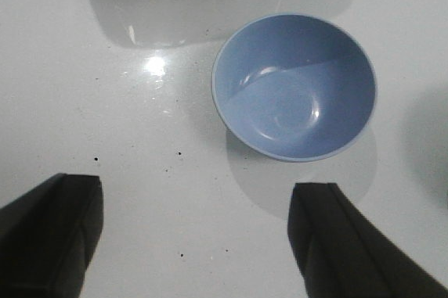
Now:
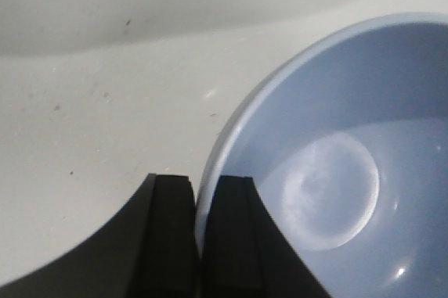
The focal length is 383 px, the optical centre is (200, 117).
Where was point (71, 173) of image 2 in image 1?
[181, 102]
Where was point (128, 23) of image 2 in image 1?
[212, 30]
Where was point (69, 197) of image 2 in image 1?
[179, 115]
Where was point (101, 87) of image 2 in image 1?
[198, 60]
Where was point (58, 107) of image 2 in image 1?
[175, 70]
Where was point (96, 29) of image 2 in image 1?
[196, 33]
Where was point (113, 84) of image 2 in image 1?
[204, 58]
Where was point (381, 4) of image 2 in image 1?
[351, 16]
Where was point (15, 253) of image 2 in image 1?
[148, 144]
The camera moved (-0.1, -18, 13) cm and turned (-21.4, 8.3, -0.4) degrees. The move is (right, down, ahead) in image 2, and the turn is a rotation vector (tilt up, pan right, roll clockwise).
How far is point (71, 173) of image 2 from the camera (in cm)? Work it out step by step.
Same point in image 1: (181, 102)
Lens distortion: small
Corrected for the turn = (181, 102) rotated by (21.4, -8.3, 0.4) degrees = (120, -53)
Disparity in y = -53 − 173 = -226 px
Pixels from centre = -53 − 117 = -170 px
Depth = (focal length × move down − pixels from centre × move ahead) ÷ disparity = (383 × (-18) − (-170) × 13) ÷ (-226) = (-6894 − (-2210)) ÷ (-226) = -4684 ÷ (-226) = 20.7 cm
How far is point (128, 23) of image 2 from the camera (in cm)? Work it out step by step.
Same point in image 1: (212, 30)
Lens distortion: small
Corrected for the turn = (212, 30) rotated by (21.4, -8.3, 0.4) degrees = (154, -145)
Disparity in y = -145 − 23 = -168 px
Pixels from centre = -145 − 117 = -262 px
Depth = (focal length × move down − pixels from centre × move ahead) ÷ disparity = (383 × (-18) − (-262) × 13) ÷ (-168) = (-6894 − (-3406)) ÷ (-168) = -3488 ÷ (-168) = 20.8 cm
